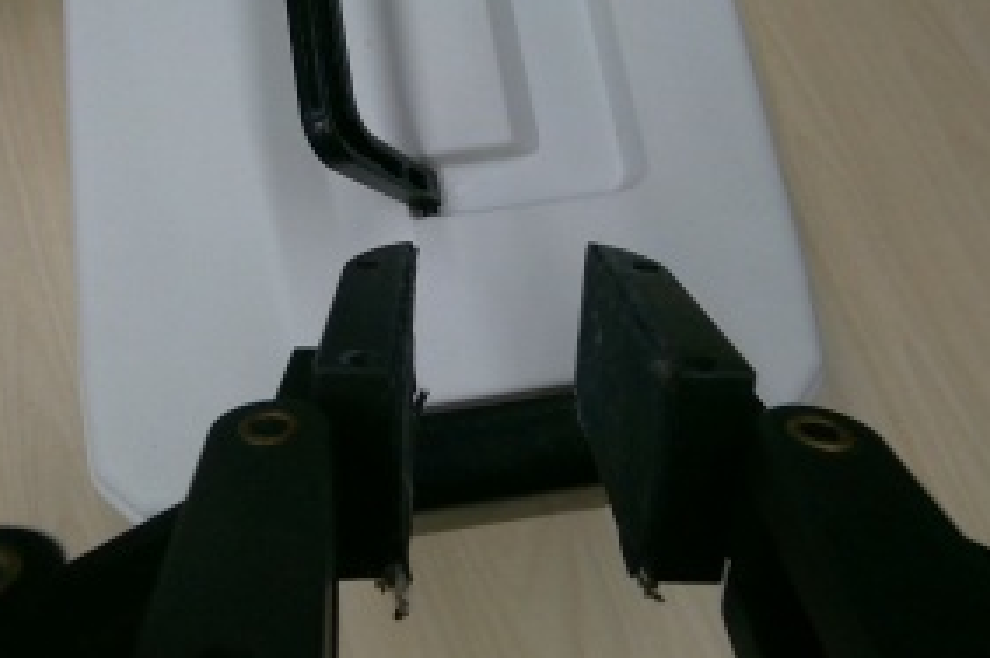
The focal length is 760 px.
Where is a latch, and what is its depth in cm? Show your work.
Location: (505, 449)
Opposite edges: (492, 401), (507, 498)
Span in pixels = √((507 − 492)² + (498 − 401)²) = 98 px
Physical span ≈ 2.2 cm
Distance = focal length × physical span ÷ span in pixels = 760 × 2.2 ÷ 98 = 17.1 cm
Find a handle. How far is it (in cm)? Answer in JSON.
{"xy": [316, 40], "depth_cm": 13.9}
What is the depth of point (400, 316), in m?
0.085
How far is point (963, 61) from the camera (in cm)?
35.1
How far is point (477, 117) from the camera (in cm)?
19.1
